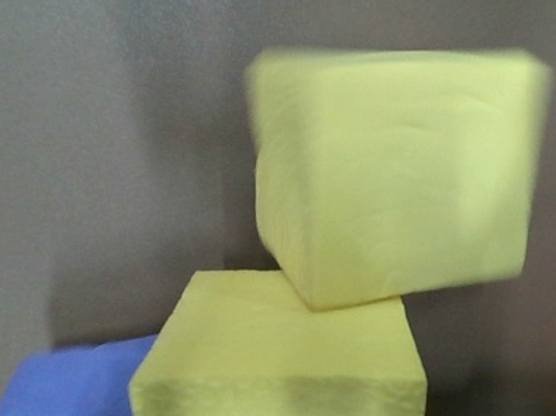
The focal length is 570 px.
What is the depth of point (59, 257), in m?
0.196
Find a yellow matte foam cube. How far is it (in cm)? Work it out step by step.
Pixel: (278, 412)
Opposite edges: (133, 407), (424, 407)
Size in pixels = 424 - 133 = 291 px
True size ≈ 5.8 cm
Distance from the camera = focal length × true size / size in pixels = 570 × 5.8 / 291 = 11.4 cm
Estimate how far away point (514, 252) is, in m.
0.155
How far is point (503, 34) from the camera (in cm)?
19.9
